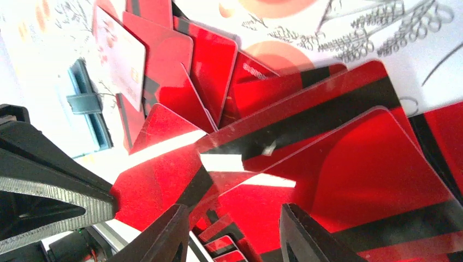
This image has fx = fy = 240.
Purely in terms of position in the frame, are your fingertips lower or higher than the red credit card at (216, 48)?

In the frame, the fingertips appear lower than the red credit card at (216, 48).

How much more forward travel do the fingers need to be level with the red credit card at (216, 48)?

I'd say 5.4 cm.

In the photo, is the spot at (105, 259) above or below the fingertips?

In the photo, the spot at (105, 259) is below the fingertips.

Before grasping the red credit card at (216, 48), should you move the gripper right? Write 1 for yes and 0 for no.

0

